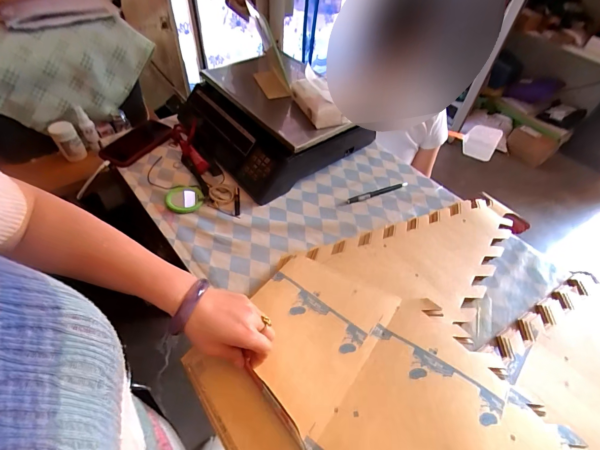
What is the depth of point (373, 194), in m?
0.66
